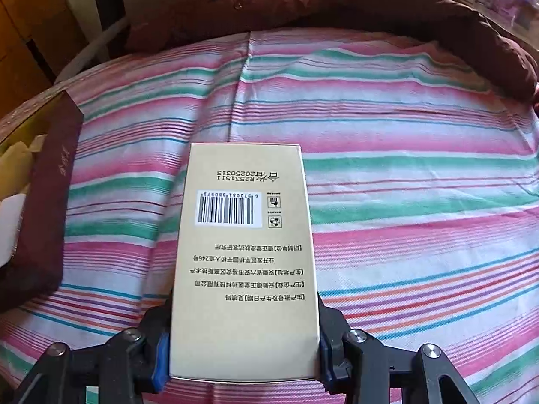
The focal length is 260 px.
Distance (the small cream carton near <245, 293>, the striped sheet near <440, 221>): 154 mm
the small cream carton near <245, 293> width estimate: 48 mm
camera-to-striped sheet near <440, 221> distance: 148 mm
